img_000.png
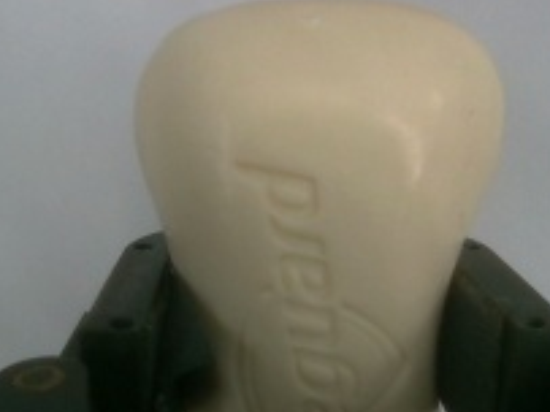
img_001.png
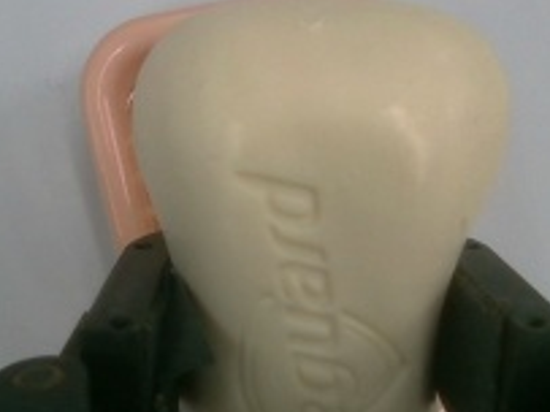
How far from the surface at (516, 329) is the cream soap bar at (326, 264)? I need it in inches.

1.0

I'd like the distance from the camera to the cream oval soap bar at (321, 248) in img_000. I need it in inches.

3.1

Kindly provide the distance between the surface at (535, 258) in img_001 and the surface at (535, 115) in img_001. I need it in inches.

1.9

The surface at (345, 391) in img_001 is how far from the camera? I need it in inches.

3.3

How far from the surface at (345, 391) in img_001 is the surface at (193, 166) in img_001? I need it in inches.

1.5

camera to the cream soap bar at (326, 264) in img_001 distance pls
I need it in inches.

3.1

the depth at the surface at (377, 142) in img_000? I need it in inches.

3.0

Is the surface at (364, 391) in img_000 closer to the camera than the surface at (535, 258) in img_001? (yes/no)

yes

